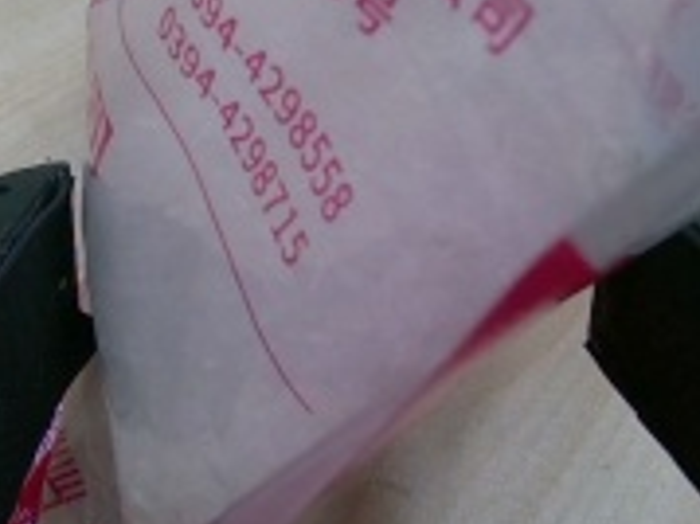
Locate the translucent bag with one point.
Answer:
(396, 150)

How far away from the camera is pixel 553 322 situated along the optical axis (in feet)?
0.500

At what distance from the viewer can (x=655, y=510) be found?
0.139 metres

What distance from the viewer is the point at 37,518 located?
0.094m

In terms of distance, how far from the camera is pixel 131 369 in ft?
0.270

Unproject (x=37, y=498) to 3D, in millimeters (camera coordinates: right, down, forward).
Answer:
(-35, 26, 93)

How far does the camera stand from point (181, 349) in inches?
3.08

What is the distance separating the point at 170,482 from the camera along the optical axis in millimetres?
80

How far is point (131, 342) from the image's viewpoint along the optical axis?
0.270 feet

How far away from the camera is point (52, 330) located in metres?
0.083
